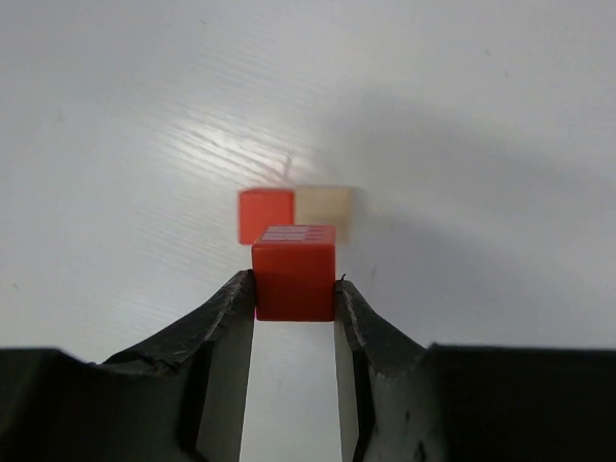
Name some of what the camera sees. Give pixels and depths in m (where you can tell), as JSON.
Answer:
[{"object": "red-orange cube", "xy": [294, 270], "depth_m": 0.143}, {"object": "pale tan cube", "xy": [324, 208], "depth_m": 0.217}, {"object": "red cube", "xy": [265, 214]}]

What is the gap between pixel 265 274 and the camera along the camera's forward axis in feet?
0.471

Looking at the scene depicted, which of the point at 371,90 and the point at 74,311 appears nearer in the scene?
the point at 371,90

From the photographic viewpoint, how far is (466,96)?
23.3cm

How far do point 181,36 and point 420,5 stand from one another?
137mm

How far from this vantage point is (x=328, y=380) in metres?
0.265

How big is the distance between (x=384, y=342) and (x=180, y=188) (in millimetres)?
196

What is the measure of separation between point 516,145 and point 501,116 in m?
0.019

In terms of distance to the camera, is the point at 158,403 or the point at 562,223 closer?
the point at 158,403

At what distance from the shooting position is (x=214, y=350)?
8.8cm

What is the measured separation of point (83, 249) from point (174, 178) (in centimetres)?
7.7

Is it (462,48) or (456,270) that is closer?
(462,48)

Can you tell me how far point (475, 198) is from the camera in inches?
9.51

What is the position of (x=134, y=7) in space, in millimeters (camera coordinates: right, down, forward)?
(-100, -128, 234)

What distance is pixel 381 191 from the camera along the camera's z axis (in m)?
0.244

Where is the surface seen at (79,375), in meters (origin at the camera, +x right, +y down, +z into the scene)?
(-0.024, 0.015, 0.041)

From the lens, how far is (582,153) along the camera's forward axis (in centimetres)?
23.4

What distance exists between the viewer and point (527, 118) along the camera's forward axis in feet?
0.764
